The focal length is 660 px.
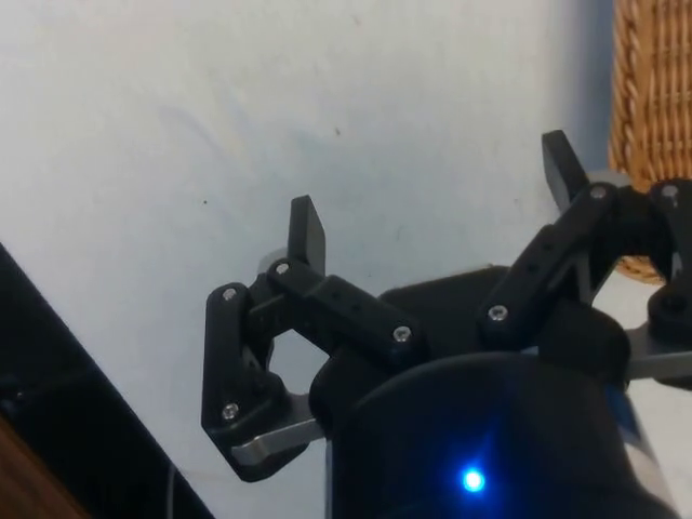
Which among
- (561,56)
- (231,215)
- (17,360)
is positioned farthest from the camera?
(17,360)

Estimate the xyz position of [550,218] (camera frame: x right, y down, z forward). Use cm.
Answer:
(13.4, -3.5, 43.7)

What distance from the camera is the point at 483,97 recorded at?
0.40 m

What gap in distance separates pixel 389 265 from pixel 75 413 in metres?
0.39

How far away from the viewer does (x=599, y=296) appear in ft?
1.55

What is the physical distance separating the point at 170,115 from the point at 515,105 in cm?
21.9

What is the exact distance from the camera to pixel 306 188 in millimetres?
450

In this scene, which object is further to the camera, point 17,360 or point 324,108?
point 17,360

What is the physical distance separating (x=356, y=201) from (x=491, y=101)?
11.1 centimetres

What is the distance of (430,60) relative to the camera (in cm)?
38.8

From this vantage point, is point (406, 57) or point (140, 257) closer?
point (406, 57)

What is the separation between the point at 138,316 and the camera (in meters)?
0.55

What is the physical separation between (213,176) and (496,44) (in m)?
0.20

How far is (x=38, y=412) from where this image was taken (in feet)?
2.27

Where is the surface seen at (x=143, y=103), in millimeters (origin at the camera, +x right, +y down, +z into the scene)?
(-133, -109, 430)

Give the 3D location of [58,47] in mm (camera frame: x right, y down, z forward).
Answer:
(-181, -140, 416)

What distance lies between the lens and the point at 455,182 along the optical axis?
43.2cm

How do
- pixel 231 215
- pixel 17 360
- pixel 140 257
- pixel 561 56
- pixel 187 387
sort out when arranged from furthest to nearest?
pixel 17 360, pixel 187 387, pixel 140 257, pixel 231 215, pixel 561 56

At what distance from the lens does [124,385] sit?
1.965ft

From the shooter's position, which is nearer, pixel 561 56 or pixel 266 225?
pixel 561 56

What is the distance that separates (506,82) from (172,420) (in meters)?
0.43

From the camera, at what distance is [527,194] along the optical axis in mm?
430

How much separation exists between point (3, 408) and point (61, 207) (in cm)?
32.9
